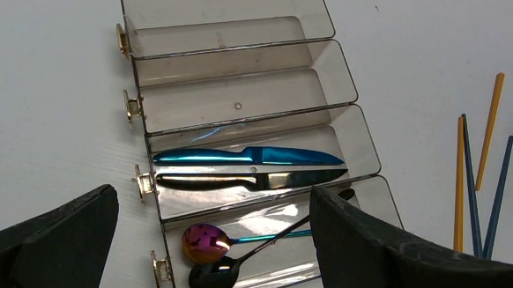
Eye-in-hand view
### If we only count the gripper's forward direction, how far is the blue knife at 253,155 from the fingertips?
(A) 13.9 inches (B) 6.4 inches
B

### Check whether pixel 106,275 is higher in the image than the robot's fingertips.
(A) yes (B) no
B

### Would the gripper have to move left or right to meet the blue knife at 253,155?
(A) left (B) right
B

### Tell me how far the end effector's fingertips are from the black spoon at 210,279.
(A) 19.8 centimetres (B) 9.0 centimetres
A

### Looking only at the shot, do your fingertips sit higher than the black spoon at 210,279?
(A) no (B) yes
B

